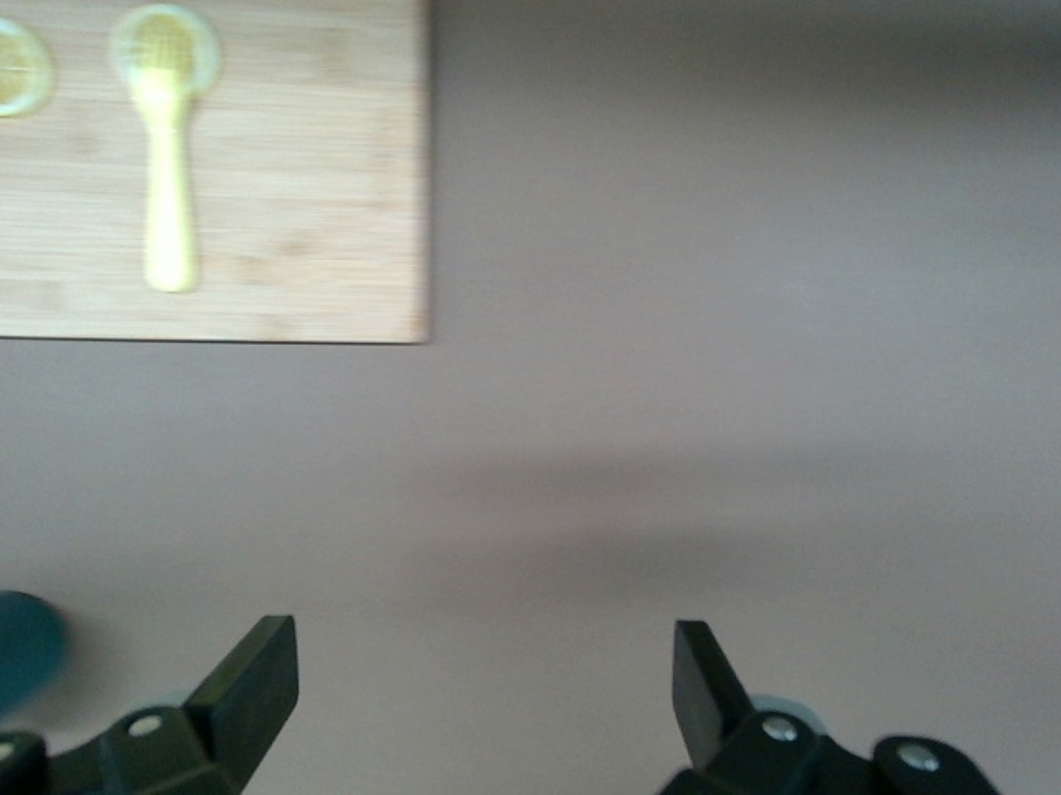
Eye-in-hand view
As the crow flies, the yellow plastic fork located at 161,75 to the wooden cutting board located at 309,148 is 9.9 cm.
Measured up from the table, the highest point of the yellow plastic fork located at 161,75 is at 1.9 cm.
